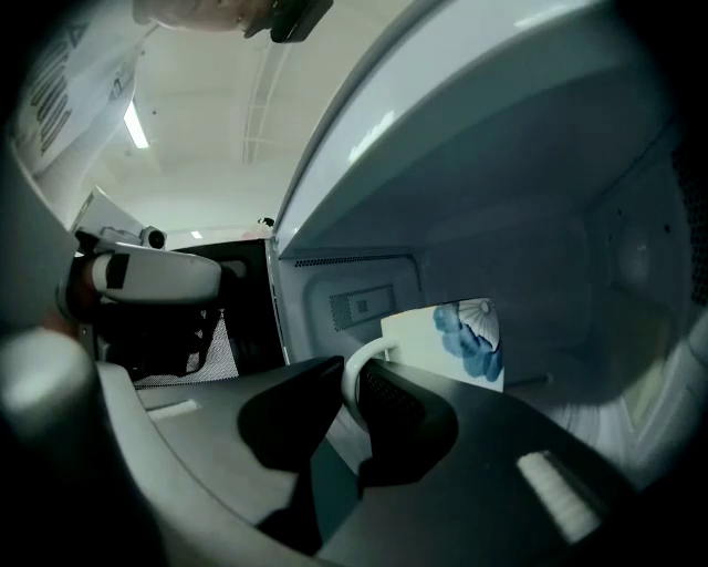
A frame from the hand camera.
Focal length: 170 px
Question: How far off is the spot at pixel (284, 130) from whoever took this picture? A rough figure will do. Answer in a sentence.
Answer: Looking through the camera, the spot at pixel (284, 130) is about 7 ft away.

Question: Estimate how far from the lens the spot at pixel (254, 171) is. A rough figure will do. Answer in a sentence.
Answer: The estimated depth of the spot at pixel (254, 171) from the camera is 9 ft.

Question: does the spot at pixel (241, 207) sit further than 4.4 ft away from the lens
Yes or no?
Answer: yes

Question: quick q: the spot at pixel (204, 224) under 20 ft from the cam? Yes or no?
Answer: yes

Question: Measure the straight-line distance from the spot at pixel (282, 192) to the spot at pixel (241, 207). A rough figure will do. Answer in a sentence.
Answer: The distance from the spot at pixel (282, 192) to the spot at pixel (241, 207) is 3 ft.

